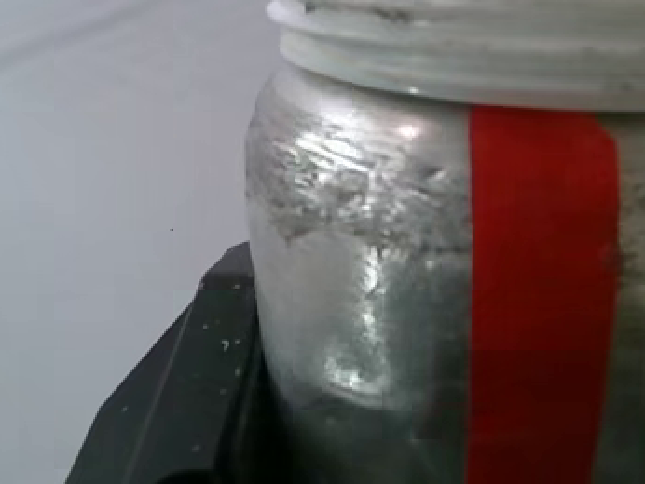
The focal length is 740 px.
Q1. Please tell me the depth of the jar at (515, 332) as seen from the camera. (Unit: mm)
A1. About 53 millimetres.

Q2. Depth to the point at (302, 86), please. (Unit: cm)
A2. Roughly 6.1 centimetres.

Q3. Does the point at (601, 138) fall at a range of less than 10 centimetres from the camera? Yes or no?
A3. Yes.

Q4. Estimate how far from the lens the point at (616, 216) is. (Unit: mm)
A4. 51 millimetres from the camera.

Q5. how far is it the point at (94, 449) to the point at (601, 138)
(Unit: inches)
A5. Looks like 1.8 inches.

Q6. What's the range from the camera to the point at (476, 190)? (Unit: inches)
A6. The depth is 2.0 inches.

